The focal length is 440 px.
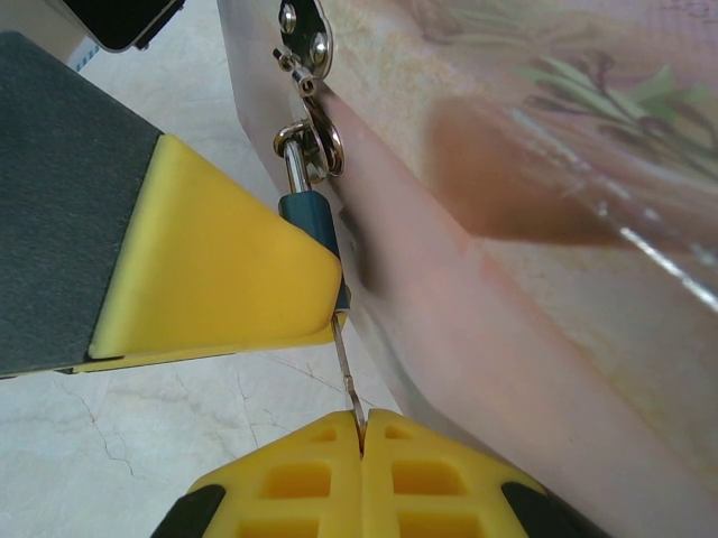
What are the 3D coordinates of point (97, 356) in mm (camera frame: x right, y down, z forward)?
(-39, 13, 66)

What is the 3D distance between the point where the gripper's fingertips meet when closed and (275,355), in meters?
0.146

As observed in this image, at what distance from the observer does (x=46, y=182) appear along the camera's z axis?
6.7 centimetres

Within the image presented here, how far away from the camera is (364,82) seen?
0.235 ft

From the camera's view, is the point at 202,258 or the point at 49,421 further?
the point at 49,421

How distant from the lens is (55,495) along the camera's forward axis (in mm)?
248

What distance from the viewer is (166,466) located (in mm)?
228

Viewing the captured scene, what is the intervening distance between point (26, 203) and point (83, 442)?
0.248 metres

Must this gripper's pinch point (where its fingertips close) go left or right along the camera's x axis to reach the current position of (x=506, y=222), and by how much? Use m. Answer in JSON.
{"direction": "right", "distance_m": 0.017}

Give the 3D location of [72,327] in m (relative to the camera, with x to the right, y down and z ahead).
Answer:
(-0.042, 0.009, 0.066)

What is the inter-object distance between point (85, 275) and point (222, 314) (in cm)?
2.1

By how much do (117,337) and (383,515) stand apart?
46mm

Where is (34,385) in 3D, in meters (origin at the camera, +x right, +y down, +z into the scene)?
(-0.219, 0.079, 0.300)

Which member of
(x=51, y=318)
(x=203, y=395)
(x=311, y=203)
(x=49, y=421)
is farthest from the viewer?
(x=49, y=421)

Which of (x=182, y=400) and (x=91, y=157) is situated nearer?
(x=91, y=157)

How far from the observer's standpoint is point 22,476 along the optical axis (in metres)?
0.265

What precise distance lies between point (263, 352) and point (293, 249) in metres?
0.169

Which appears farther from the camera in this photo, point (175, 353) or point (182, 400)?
point (182, 400)

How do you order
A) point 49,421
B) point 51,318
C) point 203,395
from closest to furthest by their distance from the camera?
point 51,318 → point 203,395 → point 49,421

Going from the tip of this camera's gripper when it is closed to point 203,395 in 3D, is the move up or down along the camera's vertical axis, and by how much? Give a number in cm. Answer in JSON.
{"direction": "down", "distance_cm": 3.3}

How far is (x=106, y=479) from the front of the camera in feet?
0.786

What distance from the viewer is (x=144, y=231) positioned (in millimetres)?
67

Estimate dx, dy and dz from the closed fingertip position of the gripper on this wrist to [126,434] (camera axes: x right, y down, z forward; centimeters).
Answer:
(-13.0, 5.8, 15.5)

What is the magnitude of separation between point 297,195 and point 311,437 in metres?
0.046

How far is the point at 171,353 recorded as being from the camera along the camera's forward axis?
70 millimetres

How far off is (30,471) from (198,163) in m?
0.293

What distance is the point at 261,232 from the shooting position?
76 mm
